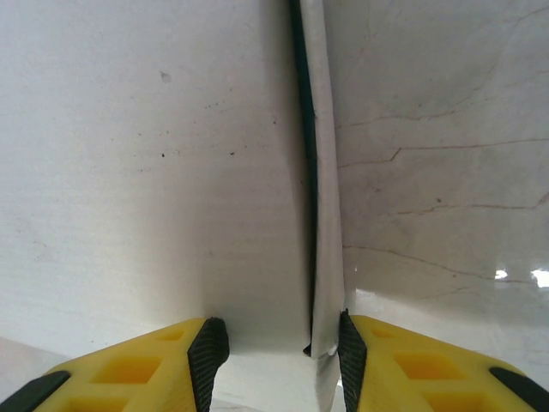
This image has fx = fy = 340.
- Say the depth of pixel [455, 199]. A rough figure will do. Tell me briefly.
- 86 millimetres.
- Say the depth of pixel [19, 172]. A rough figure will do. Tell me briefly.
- 134 millimetres.
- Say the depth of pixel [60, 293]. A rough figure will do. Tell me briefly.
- 157 millimetres.
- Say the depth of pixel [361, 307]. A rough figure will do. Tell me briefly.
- 106 millimetres.
